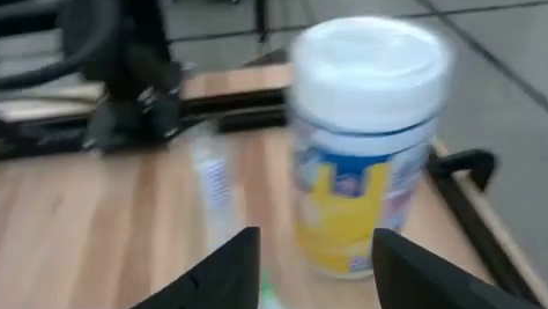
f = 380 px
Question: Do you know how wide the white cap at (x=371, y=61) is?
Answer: About 9.9 cm.

